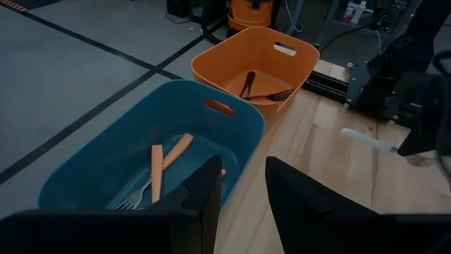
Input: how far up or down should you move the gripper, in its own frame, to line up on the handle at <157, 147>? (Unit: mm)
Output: 109 millimetres down
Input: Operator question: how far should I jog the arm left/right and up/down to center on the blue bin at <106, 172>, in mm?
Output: 177 millimetres to the left, 107 millimetres down
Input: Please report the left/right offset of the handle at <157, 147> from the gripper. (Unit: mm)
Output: 131 millimetres to the left
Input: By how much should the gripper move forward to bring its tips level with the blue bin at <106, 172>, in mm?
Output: 176 millimetres
